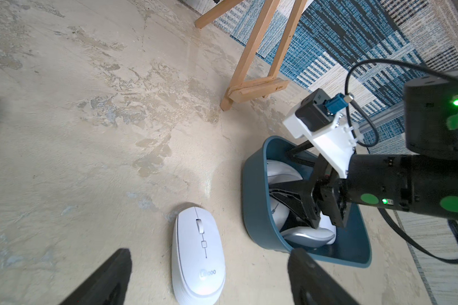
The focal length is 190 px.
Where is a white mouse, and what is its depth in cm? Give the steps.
Pixel: (198, 261)
Endpoints: (171, 260), (224, 258)
Size in pixels = √((224 − 171)² + (260 − 258)²) = 53 px
Real size ≈ 5.7 cm
Distance = focal length × real size / size in pixels = 190 × 5.7 / 53 = 20.4 cm
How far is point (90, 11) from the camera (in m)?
0.289
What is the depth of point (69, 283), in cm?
15.9
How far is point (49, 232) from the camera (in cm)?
16.5
